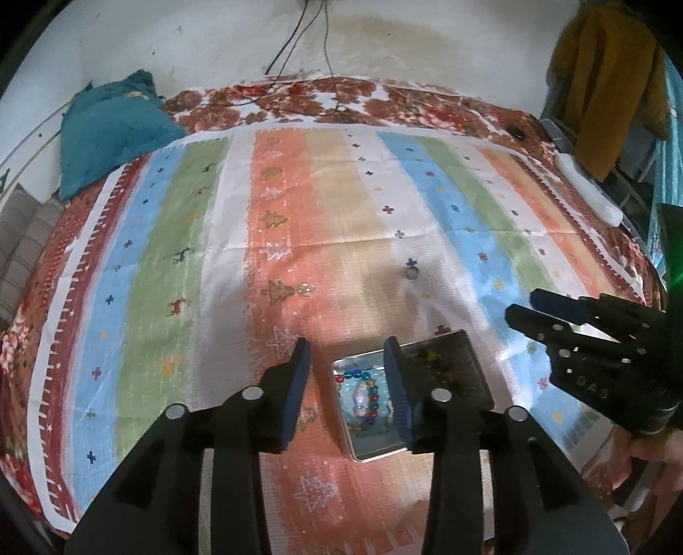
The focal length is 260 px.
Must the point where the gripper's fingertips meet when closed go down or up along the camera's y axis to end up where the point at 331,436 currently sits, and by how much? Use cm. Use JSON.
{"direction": "down", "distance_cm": 11.7}

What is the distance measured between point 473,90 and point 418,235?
0.98 meters

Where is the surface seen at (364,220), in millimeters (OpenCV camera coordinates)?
(29, -98, 409)

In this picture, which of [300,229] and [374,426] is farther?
[300,229]

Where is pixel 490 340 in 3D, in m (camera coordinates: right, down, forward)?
(0.190, 0.077, 0.303)

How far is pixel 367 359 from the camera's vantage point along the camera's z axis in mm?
232

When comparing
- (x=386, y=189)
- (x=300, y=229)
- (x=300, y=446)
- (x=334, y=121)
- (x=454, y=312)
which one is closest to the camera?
(x=300, y=446)

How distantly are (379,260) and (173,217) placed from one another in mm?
351

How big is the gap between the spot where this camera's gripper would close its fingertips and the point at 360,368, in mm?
134

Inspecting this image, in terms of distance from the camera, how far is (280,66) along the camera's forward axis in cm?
67.8

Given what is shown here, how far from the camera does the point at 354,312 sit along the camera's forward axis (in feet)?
1.03

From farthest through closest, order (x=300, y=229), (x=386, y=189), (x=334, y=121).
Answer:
(x=334, y=121) → (x=386, y=189) → (x=300, y=229)

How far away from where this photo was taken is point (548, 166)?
2.519 feet

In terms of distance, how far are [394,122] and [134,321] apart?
31.60 inches

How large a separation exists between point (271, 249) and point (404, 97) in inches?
31.11

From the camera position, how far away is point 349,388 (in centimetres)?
25.3

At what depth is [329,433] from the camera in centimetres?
22.7

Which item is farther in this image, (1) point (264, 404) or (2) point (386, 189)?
(2) point (386, 189)

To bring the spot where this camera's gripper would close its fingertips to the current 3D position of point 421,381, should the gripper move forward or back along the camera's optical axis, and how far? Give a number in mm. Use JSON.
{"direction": "back", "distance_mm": 43}

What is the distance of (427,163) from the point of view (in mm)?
553

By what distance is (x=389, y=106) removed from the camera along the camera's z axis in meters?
0.72

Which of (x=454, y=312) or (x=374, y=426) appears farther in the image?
(x=454, y=312)

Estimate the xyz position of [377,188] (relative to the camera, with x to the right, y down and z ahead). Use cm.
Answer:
(5.8, -17.2, 46.2)

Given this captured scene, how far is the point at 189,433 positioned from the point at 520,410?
105 millimetres

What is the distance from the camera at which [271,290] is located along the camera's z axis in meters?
0.31

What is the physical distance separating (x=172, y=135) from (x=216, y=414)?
2.419 feet

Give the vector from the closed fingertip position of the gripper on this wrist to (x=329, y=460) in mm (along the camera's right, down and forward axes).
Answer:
(-16, 137, 80)
